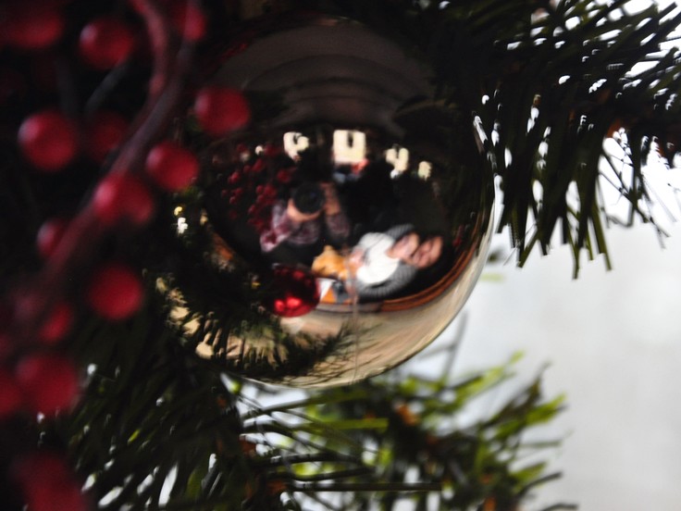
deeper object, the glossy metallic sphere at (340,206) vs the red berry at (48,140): glossy metallic sphere
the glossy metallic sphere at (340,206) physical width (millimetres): 72
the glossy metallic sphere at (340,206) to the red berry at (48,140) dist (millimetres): 59
